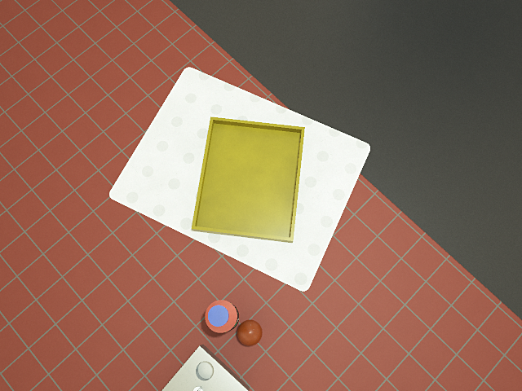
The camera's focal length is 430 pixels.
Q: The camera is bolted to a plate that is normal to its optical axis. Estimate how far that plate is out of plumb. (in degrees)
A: 74
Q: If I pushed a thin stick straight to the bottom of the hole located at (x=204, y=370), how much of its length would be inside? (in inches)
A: 1.1
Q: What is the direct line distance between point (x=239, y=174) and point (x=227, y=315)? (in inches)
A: 11.7
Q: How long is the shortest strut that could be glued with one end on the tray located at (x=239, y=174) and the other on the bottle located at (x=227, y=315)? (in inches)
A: 4.8
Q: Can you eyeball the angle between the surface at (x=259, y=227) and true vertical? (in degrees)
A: 90
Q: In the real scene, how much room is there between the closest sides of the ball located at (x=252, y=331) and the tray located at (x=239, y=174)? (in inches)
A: 5.7
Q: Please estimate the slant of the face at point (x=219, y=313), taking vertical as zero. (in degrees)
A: 90
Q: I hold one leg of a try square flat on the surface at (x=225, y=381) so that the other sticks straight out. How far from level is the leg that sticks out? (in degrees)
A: 90
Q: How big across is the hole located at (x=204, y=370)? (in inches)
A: 1.2
